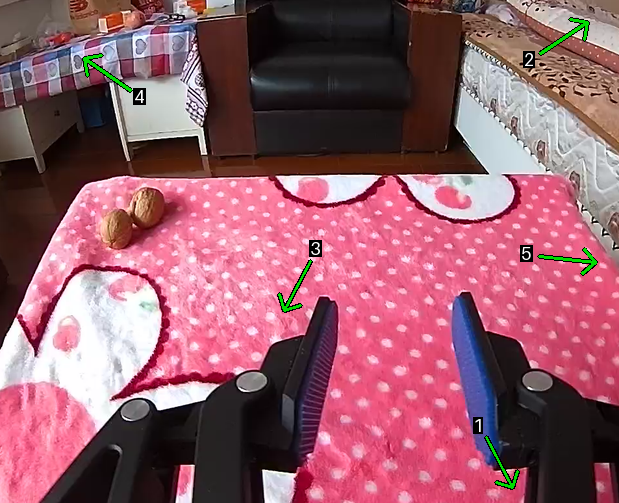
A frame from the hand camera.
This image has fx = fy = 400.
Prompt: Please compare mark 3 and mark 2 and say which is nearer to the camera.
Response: mark 3

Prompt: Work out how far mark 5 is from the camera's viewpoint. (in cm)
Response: 27.3 cm

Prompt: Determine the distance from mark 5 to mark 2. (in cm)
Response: 104.4 cm

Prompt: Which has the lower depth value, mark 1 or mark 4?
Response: mark 1

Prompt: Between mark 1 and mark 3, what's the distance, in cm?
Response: 18.5 cm

